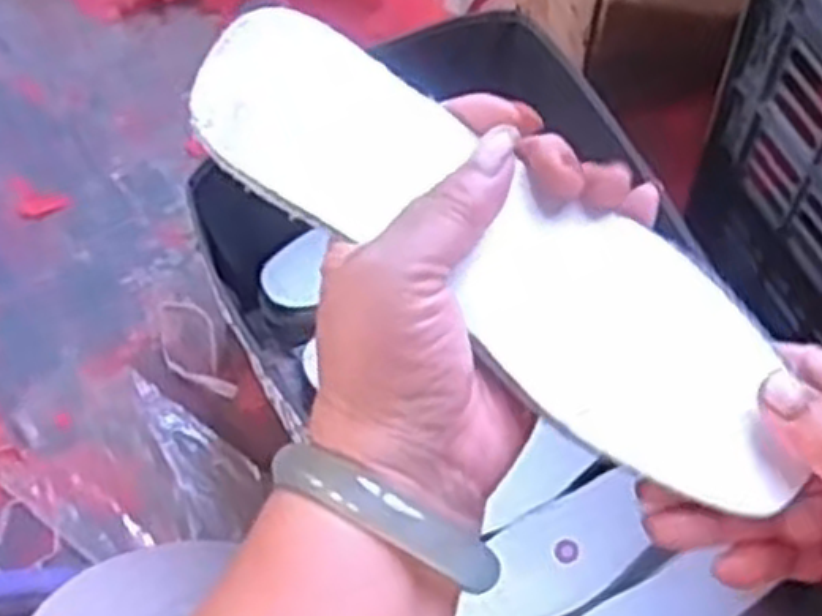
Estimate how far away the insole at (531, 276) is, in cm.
34.1
